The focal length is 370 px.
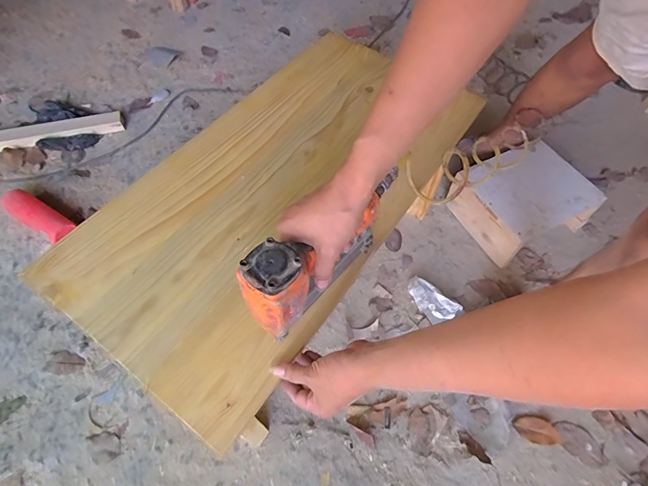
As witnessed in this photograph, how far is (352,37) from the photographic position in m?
1.620

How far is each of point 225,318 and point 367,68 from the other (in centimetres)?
61.7

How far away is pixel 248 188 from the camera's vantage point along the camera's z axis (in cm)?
63.4

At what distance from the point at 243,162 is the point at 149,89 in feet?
3.179

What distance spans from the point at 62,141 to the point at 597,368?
4.830 feet

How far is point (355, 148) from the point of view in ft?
1.190

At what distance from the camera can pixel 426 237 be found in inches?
42.54

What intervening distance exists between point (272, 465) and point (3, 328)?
73.9cm

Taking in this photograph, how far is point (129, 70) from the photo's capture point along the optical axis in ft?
4.774

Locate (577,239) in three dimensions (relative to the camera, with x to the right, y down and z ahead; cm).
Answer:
(72.2, -1.0, 105.3)

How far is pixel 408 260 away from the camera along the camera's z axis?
3.399 ft

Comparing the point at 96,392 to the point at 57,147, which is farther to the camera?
the point at 57,147

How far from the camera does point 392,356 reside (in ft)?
1.171

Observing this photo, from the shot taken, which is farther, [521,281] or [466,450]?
[521,281]

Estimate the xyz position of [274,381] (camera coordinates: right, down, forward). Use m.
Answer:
(-0.064, 0.177, 0.475)

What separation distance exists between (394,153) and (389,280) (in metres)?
0.680

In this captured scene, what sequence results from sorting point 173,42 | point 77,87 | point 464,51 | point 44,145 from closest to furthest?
point 464,51
point 44,145
point 77,87
point 173,42

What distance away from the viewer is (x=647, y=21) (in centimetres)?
49.5

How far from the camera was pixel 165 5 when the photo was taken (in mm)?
1709

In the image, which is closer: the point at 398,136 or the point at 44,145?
the point at 398,136

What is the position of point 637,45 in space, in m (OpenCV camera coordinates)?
(0.444, -0.281, 0.526)

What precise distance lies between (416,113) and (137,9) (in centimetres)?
190.7

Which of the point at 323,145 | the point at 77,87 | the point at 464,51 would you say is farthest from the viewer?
the point at 77,87
